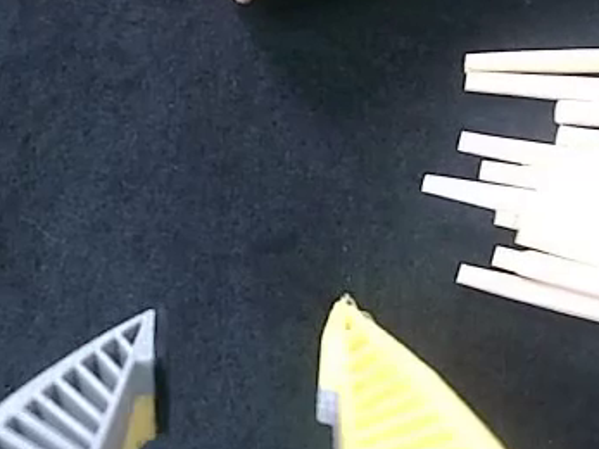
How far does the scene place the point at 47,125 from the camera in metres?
0.20

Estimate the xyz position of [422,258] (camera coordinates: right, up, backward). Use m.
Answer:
(0.027, -0.007, -0.179)

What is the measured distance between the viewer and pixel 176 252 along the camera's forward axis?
18.2 centimetres

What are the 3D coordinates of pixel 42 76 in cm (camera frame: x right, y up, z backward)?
(-6.7, 3.9, -19.9)

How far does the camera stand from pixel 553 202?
6.88 inches

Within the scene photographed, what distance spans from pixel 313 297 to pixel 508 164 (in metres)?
0.05

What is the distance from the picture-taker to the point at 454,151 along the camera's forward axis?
0.19m

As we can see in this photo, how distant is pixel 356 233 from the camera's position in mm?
182

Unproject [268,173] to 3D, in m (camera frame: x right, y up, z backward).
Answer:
(-0.007, 0.012, -0.187)

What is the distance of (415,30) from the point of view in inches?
7.78

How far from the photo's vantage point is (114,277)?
0.594 feet

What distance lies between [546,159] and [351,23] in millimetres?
58

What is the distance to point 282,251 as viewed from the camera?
181mm

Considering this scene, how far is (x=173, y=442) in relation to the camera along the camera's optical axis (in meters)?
0.17

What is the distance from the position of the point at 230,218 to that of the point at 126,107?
41 mm

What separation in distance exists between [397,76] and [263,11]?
0.128ft

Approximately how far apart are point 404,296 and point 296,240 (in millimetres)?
27
